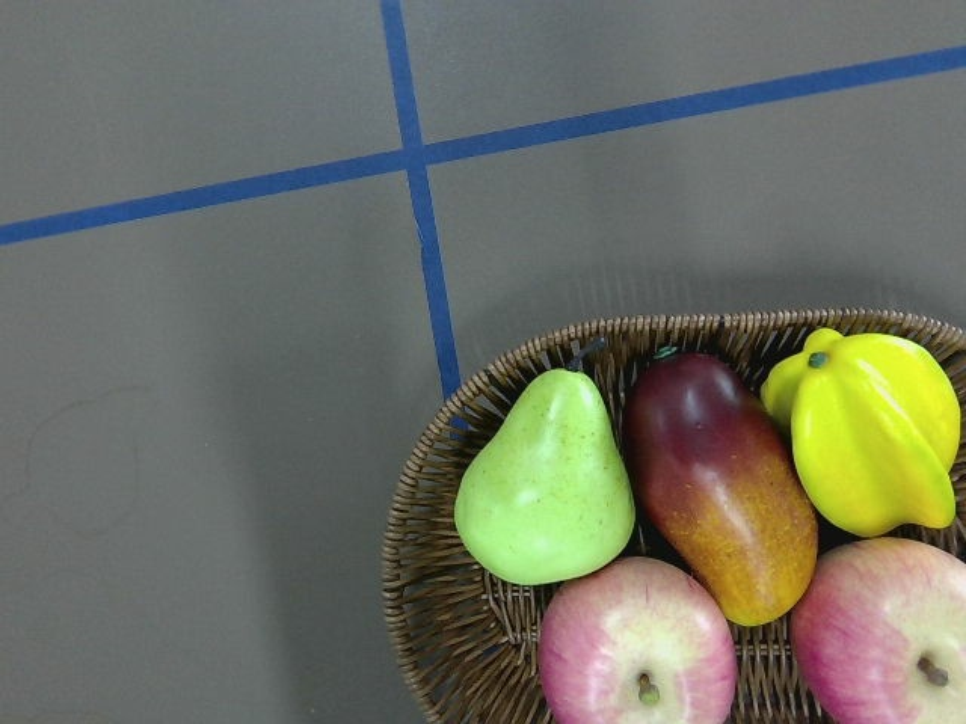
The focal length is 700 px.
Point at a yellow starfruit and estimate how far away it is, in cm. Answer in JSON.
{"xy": [868, 430], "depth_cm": 25.8}
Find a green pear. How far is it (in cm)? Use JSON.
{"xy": [548, 481], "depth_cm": 28.0}
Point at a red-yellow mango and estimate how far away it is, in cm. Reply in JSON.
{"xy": [722, 484], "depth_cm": 27.7}
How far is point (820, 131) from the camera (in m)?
0.334
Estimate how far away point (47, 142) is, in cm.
35.9
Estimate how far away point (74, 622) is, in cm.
37.1
